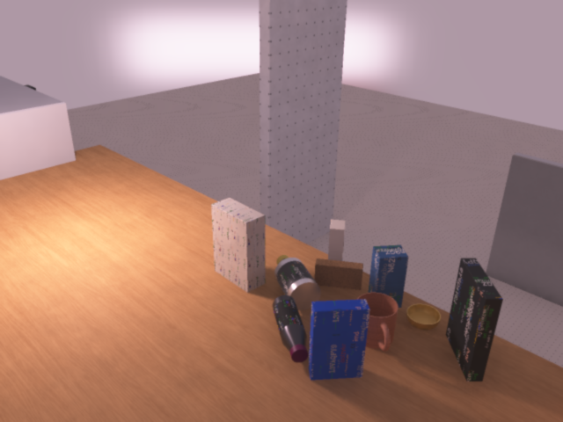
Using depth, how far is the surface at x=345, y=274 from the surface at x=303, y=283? ~13 centimeters
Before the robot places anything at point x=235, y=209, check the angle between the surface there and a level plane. ~0 deg
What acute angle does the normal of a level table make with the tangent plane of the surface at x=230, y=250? ~0 deg
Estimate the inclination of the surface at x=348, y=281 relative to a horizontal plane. ~90 deg
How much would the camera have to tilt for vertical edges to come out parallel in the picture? ~27 deg
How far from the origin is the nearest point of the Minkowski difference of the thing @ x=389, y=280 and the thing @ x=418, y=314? ~2 centimeters
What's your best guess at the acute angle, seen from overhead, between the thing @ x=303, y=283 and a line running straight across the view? ~71 deg
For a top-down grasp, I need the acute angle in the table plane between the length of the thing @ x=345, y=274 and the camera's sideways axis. ~10 deg
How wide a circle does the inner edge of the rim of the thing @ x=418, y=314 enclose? ~6 centimeters
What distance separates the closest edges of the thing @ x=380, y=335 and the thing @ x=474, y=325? ~10 centimeters
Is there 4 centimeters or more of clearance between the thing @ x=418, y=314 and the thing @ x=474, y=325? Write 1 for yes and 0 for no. 0
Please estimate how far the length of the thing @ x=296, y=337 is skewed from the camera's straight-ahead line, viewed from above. ~11 deg
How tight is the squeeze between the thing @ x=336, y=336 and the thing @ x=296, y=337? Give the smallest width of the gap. ~1 centimeter
